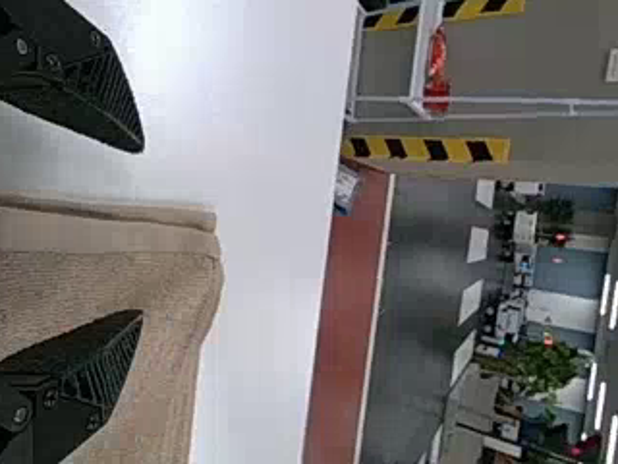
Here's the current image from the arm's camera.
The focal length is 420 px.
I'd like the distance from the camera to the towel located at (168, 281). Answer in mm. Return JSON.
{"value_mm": 228}
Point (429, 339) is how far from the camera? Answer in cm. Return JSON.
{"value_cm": 467.4}
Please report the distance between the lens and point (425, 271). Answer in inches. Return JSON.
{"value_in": 166.1}
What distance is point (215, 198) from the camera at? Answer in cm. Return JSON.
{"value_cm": 27.5}
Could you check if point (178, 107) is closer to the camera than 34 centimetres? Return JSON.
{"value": true}
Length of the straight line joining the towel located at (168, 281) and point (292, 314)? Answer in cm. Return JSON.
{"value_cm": 16.8}
